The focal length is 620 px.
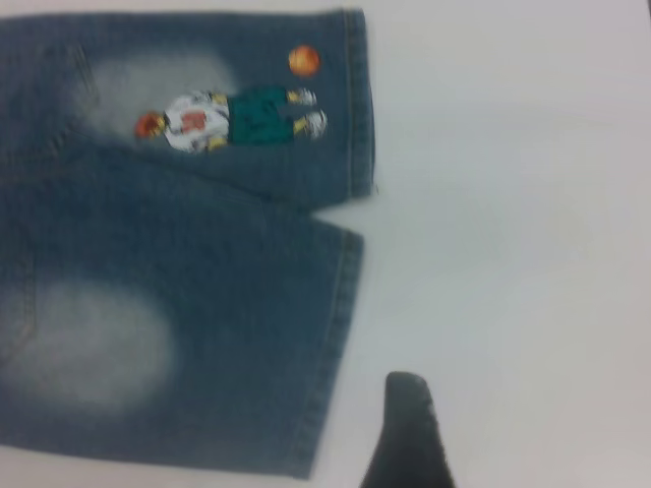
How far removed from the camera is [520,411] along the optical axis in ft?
1.410

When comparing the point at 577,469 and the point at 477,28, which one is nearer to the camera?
the point at 577,469

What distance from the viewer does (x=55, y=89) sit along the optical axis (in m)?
0.581

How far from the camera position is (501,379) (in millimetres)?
439

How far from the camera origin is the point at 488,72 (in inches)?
20.95

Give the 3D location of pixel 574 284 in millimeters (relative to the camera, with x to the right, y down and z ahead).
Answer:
(187, 25, 458)

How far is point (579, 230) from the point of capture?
472mm

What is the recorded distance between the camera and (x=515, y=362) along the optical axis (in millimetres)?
442

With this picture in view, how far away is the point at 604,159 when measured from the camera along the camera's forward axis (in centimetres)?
49.0

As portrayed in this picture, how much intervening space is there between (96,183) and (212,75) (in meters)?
0.142

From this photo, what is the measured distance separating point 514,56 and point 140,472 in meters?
0.447

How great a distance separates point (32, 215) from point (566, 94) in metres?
0.457

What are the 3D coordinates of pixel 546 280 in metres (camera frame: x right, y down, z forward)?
(0.168, 0.023, 0.461)

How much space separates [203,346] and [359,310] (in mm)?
120

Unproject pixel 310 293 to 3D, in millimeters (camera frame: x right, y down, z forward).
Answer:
(-7, 33, 470)

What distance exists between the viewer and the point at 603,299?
45.1cm

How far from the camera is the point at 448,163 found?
0.506 m

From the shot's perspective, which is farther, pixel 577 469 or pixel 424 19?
pixel 424 19

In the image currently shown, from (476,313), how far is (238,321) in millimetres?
178

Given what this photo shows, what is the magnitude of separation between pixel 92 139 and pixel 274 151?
16.5cm
